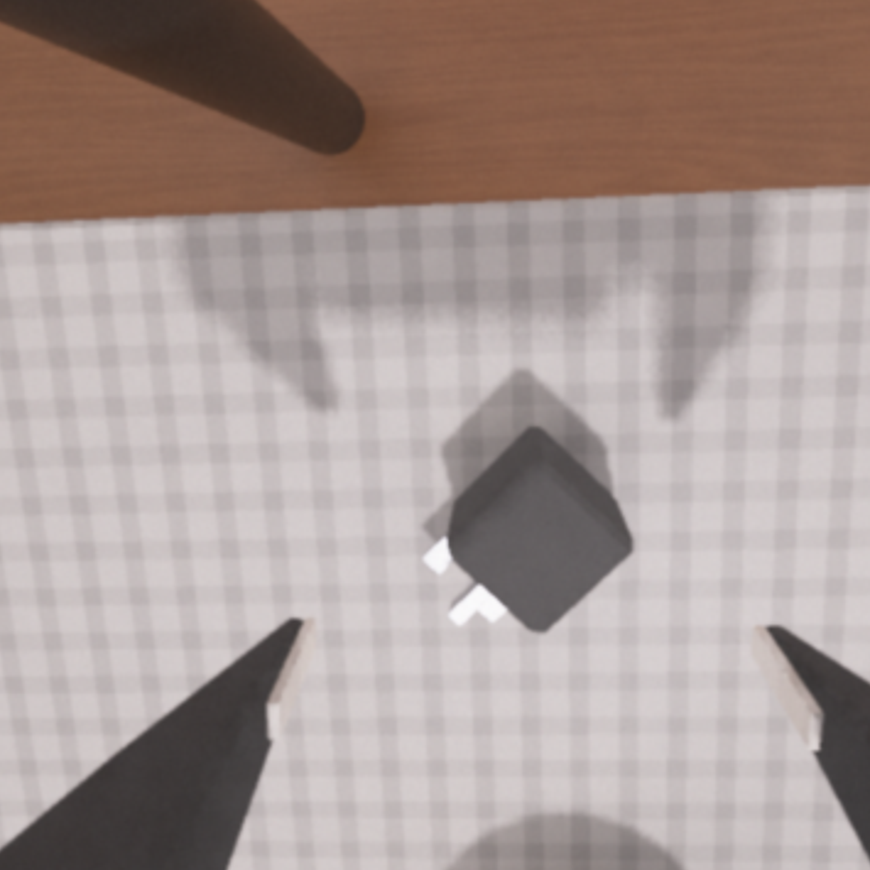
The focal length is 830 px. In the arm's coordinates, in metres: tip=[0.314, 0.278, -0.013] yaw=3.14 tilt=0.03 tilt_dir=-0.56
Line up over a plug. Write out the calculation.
Plug: at (533, 535)
Where the gripper would land: (527, 567)
Error right in the image ≈ 0.001 m
Error up in the image ≈ 0.009 m
Image right, in the arm's axes = (cos(yaw), sin(yaw)) = (cos(3.14), sin(3.14)) = (-1.000, 0.002)
Image up, in the arm's axes = (-sin(yaw), cos(yaw)) = (-0.002, -1.000)
Move = error right × image right + error up × image up = 0.001 × (-1.000, 0.002) + 0.009 × (-0.002, -1.000) = (-0.001, -0.009) m
Target = tip + move = (0.314, 0.278) + (-0.001, -0.009) = (0.313, 0.269) m
Length of the move = √((-0.001)² + (-0.009)²) = 0.009 m
Lined up to begin with (within 0.02 m)? 0.009 < 0.02, so yes
